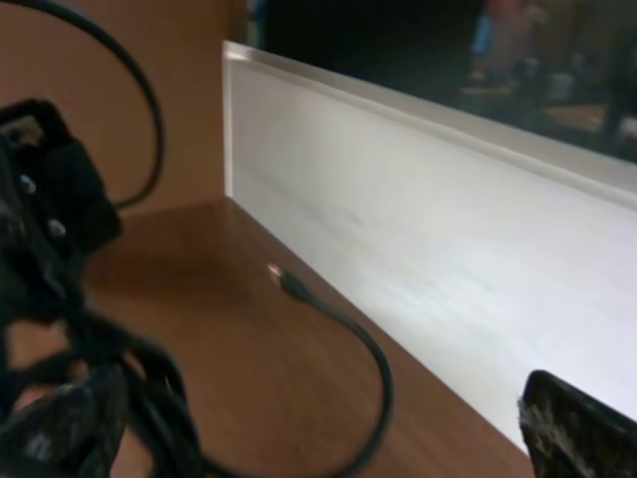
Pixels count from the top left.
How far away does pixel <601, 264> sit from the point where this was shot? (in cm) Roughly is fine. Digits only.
44
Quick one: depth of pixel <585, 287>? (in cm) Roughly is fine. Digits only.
46
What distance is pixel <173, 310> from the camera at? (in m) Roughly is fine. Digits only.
0.78
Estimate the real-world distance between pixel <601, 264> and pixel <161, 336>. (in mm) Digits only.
637
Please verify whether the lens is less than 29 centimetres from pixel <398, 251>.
no
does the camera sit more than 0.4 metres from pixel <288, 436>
yes
